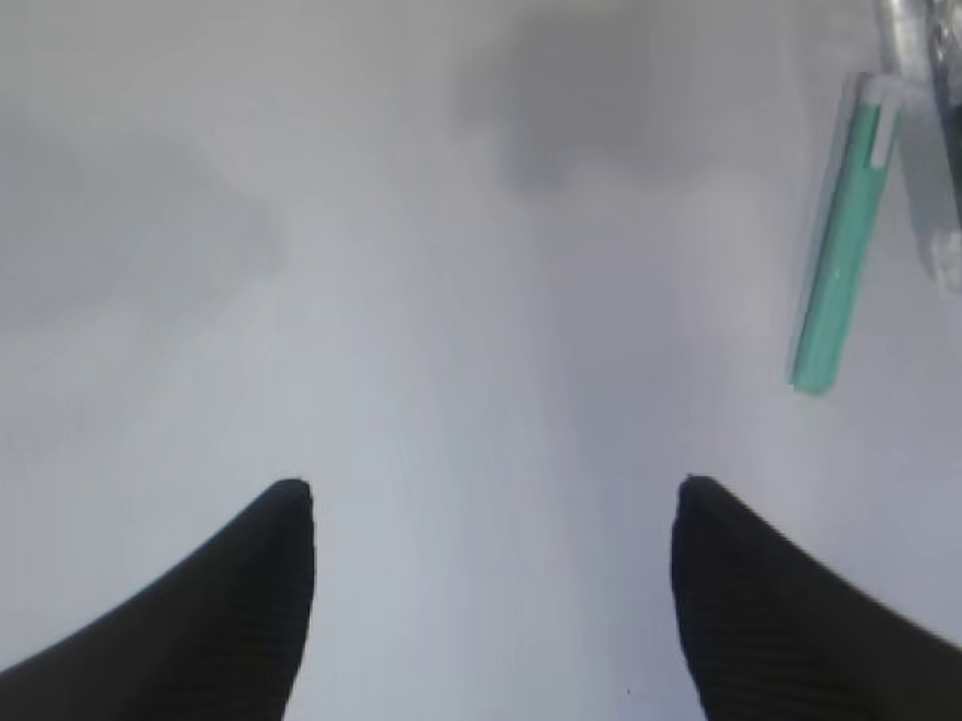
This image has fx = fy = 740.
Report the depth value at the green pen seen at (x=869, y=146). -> 28.3 cm
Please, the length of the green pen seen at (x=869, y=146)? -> 12.4 cm
